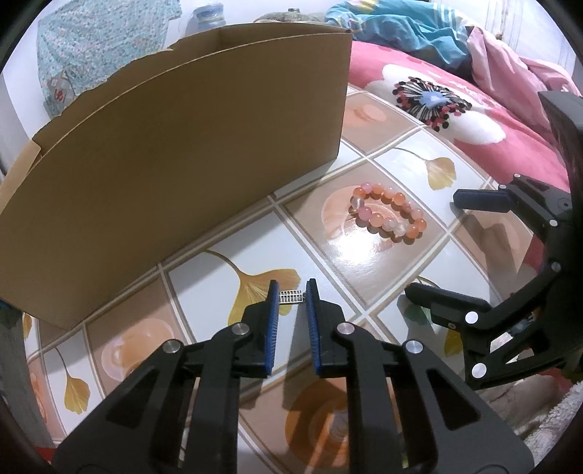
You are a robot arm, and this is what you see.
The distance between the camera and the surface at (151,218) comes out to 11.9 cm.
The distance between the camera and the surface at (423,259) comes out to 13.6 cm.
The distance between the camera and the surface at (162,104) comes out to 7.6 cm.
